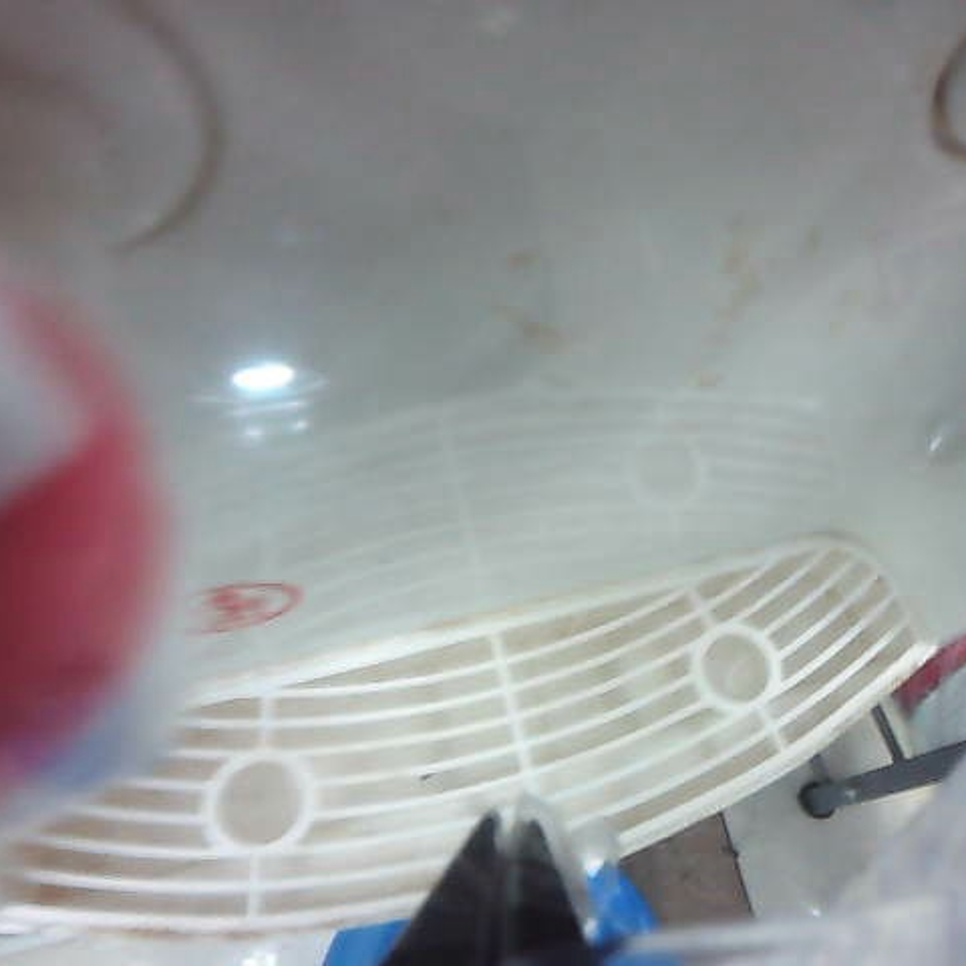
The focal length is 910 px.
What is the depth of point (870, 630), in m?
0.257
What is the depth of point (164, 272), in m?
0.089
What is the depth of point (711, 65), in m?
0.085
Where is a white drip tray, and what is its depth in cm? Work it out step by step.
Pixel: (534, 687)
Edges: (6, 884), (912, 633)
Apparent size = √((912 − 6)² + (884 − 633)²) = 940 px
Physical size ≈ 23.0 cm
Depth = focal length × physical size / apparent size = 910 × 23.0 / 940 = 22.3 cm
